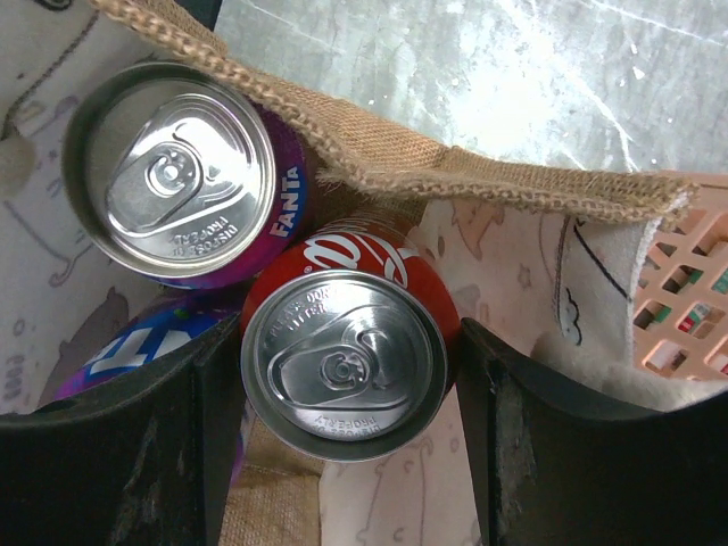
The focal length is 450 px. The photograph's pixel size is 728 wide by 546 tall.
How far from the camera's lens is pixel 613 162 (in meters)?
0.250

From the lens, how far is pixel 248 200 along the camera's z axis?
0.117 meters

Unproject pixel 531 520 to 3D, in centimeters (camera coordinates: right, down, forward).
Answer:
(2.9, 4.6, 8.1)

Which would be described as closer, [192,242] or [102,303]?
[192,242]

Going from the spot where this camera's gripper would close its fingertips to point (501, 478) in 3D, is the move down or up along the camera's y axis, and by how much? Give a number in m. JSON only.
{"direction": "down", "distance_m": 0.028}

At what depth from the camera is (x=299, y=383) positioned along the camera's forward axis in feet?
0.371

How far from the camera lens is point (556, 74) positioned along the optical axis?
9.17 inches

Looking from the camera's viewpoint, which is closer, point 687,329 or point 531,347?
point 531,347

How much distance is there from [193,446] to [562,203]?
8.7cm

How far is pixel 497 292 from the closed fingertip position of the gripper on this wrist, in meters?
0.046

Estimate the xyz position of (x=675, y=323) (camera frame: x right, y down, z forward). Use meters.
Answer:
(0.128, 0.023, 0.187)

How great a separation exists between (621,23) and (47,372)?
11.70 inches

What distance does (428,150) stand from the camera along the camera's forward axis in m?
0.219

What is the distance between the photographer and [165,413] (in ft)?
0.244

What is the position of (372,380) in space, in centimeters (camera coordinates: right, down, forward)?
(0.0, 2.8, 11.3)

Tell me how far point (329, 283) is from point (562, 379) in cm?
5.6

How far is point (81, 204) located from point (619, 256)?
0.410ft

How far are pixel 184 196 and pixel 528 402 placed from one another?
94mm

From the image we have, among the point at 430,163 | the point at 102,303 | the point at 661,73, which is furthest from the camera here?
the point at 661,73

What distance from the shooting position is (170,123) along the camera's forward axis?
11.0cm

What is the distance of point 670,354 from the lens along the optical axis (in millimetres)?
181

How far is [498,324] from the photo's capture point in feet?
0.485

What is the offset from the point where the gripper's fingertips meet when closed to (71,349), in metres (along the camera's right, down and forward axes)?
(-0.101, 0.011, 0.003)

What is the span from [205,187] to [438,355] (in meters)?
0.074

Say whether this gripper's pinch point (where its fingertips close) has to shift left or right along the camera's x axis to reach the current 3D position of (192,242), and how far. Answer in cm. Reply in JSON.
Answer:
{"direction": "left", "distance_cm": 4.5}

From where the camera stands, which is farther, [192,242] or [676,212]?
[192,242]

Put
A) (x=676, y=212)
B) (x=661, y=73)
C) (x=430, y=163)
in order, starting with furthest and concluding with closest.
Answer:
(x=661, y=73)
(x=430, y=163)
(x=676, y=212)
